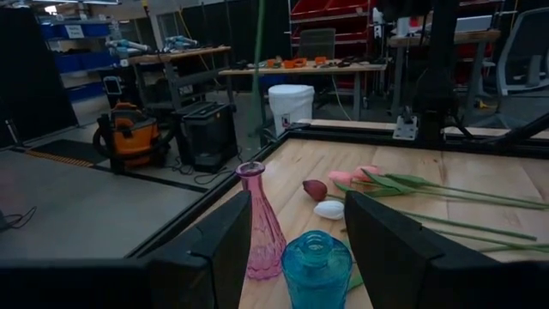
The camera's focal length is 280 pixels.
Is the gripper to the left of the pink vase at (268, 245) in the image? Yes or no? no
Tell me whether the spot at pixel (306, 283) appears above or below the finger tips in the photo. below
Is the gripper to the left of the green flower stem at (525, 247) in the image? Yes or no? yes
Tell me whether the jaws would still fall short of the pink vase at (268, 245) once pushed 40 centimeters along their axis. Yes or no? no
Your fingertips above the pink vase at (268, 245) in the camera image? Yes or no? yes
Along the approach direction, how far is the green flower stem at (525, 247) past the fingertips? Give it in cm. 19.5
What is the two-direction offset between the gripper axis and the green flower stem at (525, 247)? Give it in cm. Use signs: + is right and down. [30.6, 17.2]
